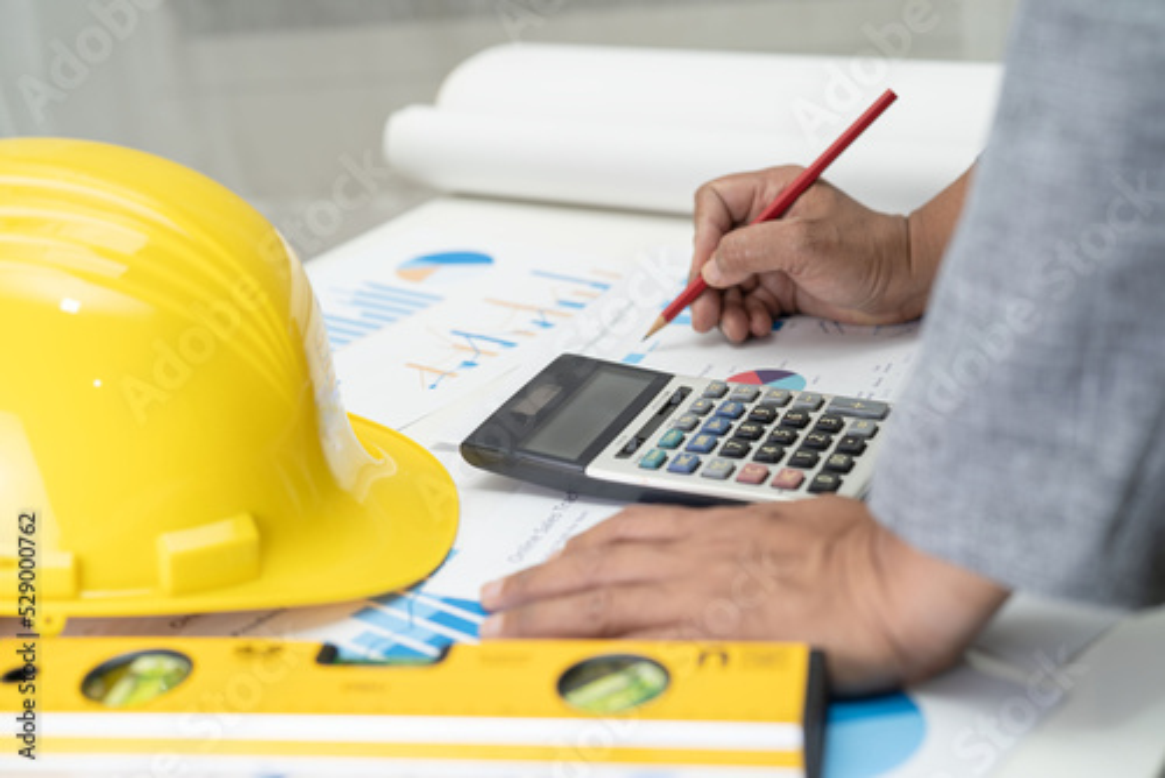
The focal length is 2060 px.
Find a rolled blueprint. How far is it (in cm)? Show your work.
Pixel: (688, 124)
Edge pixels: (385, 133), (986, 119)
Size in pixels = √((986 - 385)² + (133 - 119)²) = 601 px
Physical size ≈ 36.9 cm
Depth = focal length · physical size / size in pixels = 2060 · 36.9 / 601 = 126.5 cm
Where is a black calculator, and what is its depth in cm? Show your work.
Pixel: (676, 439)
Edge pixels: (476, 429), (877, 448)
Size in pixels = √((877 - 476)² + (448 - 429)²) = 401 px
Physical size ≈ 17.8 cm
Depth = focal length · physical size / size in pixels = 2060 · 17.8 / 401 = 91.4 cm
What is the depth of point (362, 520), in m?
0.885
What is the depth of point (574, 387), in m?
0.958
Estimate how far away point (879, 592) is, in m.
0.762
